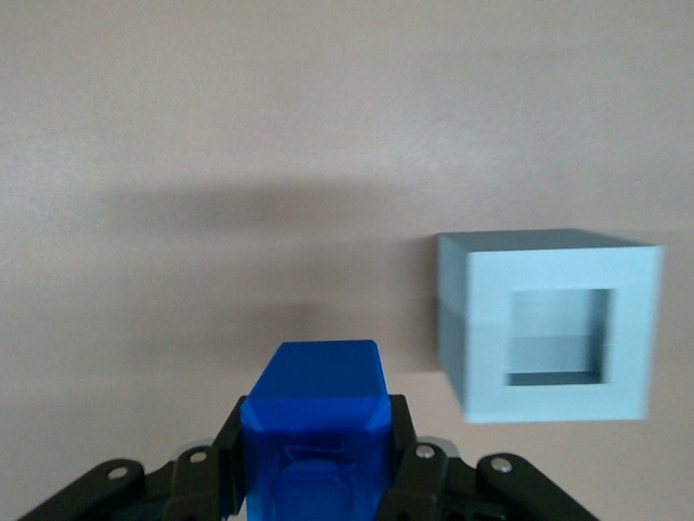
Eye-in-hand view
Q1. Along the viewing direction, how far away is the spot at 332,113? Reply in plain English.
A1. 0.266 m, roughly.

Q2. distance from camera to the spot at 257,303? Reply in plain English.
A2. The spot at 257,303 sits about 0.289 m away.

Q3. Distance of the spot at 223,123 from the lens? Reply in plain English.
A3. I'd estimate 0.268 m.

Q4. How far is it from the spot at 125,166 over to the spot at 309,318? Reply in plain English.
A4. approx 0.159 m

